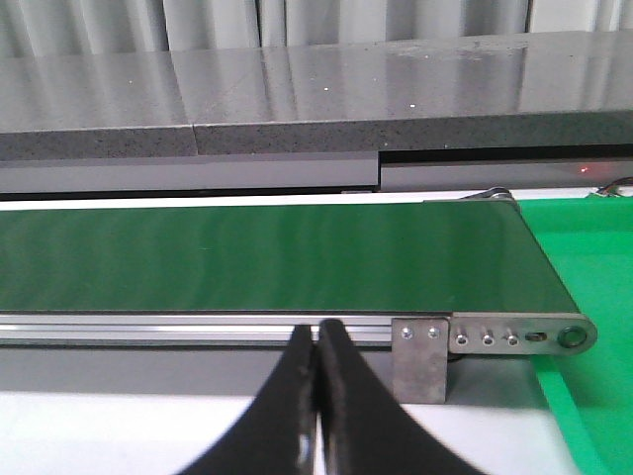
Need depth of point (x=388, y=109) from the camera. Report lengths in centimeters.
Depth: 59 centimeters.
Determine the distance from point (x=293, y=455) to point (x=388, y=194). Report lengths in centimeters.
About 55 centimeters, straight-line.
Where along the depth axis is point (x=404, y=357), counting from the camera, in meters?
0.30 meters, roughly.
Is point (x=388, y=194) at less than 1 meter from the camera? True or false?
True
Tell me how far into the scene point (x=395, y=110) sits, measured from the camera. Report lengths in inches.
Looks like 23 inches.
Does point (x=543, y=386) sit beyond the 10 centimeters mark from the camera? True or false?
True
